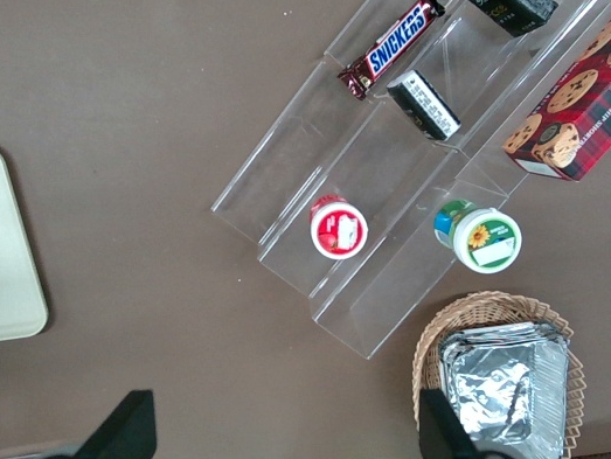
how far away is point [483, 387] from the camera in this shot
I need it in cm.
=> The camera is 60.6 centimeters from point [483, 387].
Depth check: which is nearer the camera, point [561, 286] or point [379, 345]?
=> The nearer one is point [379, 345].
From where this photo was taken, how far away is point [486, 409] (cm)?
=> 60.7 centimeters.
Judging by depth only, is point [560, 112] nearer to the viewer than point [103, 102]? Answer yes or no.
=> Yes
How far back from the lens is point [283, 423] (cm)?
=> Somewhere near 66.8 centimeters.
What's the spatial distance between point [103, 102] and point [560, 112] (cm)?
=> About 49.3 centimeters, straight-line.
